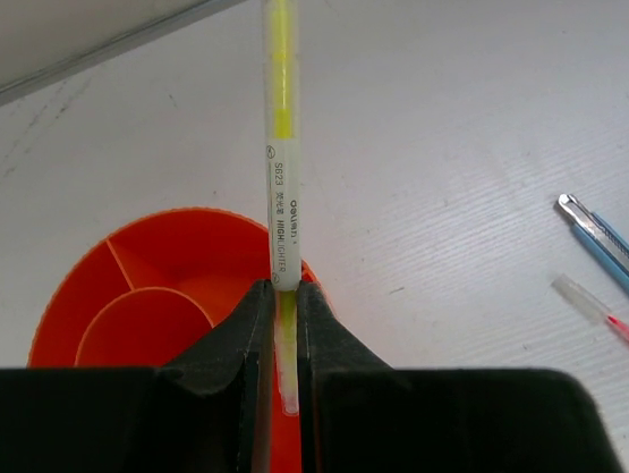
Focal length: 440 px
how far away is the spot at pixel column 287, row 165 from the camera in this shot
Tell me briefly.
Approximately 12.8 cm.
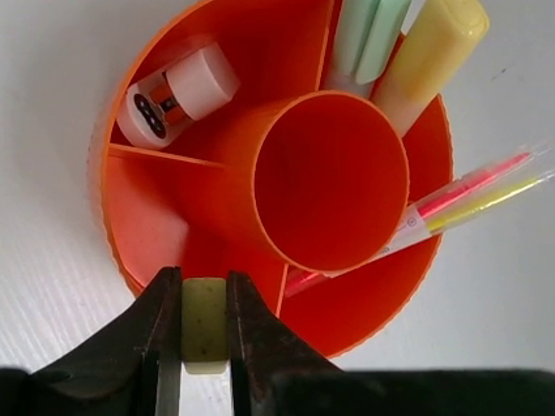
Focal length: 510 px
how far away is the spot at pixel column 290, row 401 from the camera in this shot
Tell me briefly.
Approximately 3.4 cm.
